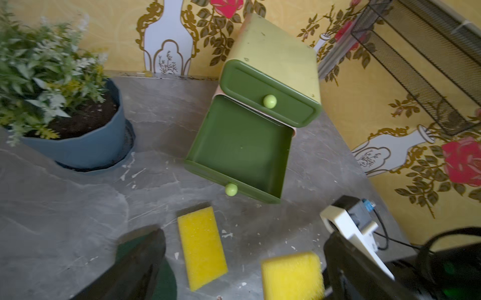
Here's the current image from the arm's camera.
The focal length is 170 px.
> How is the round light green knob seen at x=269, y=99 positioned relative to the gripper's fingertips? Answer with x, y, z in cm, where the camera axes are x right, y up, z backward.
5.0, 12.9, -20.9
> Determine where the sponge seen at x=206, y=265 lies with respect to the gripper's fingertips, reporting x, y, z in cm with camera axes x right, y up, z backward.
-6.4, -15.1, -20.5
